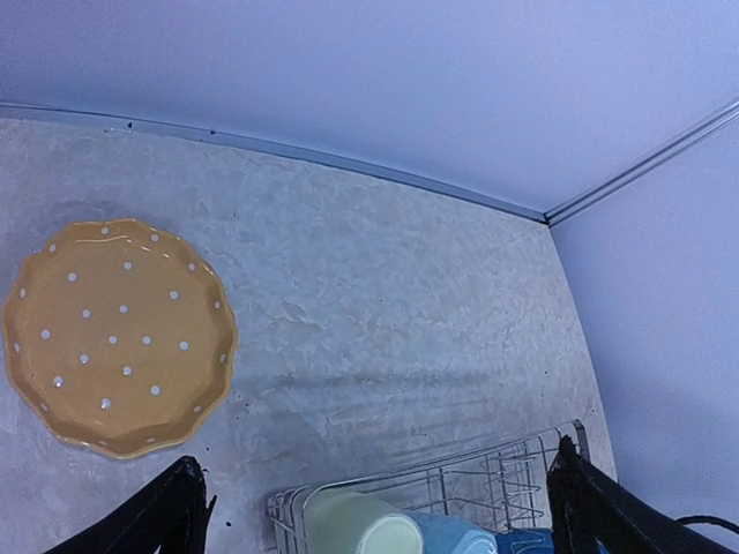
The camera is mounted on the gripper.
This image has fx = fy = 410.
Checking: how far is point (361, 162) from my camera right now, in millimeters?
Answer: Looks like 584 mm.
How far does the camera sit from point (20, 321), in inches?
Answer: 8.8 in, roughly.
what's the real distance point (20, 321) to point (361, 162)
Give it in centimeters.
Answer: 48.2 cm
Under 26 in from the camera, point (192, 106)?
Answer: yep
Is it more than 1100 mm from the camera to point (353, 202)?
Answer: nope
